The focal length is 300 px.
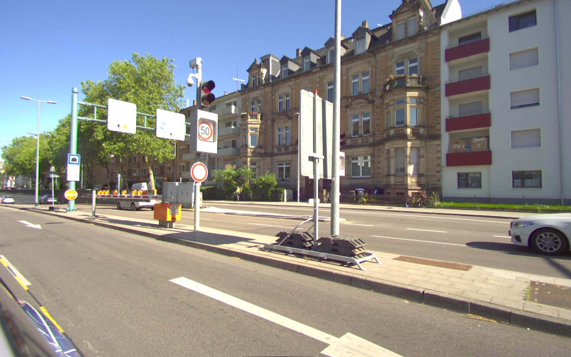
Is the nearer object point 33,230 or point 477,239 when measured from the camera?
point 477,239

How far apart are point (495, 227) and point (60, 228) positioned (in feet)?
58.7

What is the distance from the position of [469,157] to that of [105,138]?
139 ft

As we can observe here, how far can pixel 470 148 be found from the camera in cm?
2381

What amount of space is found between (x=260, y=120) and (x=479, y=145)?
77.1 feet

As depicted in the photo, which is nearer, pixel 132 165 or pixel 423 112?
pixel 423 112

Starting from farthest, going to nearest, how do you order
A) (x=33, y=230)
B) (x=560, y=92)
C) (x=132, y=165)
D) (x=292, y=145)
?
(x=132, y=165)
(x=292, y=145)
(x=560, y=92)
(x=33, y=230)

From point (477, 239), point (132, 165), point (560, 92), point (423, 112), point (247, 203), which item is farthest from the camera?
point (132, 165)

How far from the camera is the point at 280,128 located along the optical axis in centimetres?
3638

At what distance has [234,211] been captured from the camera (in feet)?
75.4

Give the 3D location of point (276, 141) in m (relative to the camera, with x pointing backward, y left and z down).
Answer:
(-36.16, 0.52, -4.26)

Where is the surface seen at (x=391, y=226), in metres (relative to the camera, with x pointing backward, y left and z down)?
(-13.24, -4.93, 2.14)

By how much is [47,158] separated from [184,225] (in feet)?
249

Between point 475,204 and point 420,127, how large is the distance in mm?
6998

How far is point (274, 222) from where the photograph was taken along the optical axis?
1498 centimetres

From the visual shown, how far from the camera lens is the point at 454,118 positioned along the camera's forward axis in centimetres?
2331

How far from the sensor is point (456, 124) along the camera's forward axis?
76.0 ft

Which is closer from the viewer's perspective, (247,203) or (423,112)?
(423,112)

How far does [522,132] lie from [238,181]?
99.3 feet

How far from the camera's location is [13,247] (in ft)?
24.5

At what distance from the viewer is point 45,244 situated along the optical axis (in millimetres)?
7958

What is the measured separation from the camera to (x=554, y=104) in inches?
770

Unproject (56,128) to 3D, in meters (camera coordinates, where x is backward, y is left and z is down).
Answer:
(-61.91, 46.83, -10.05)
